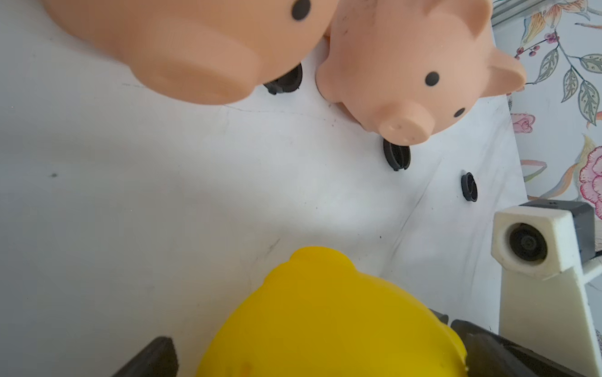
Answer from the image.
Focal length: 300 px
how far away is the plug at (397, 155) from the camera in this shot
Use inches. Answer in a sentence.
The distance from the camera to the plug at (397, 155) is 10.2 inches.
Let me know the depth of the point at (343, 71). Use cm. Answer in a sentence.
In this image, the depth of the point at (343, 71) is roughly 18.5 centimeters.
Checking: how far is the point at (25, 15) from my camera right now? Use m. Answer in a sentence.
From the viewpoint of this photo, the point at (25, 15) is 0.113 meters away.
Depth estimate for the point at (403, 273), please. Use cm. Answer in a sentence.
The point at (403, 273) is at a depth of 24.5 centimeters.
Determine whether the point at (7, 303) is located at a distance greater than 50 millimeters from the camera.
yep
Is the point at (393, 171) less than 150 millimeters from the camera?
nope
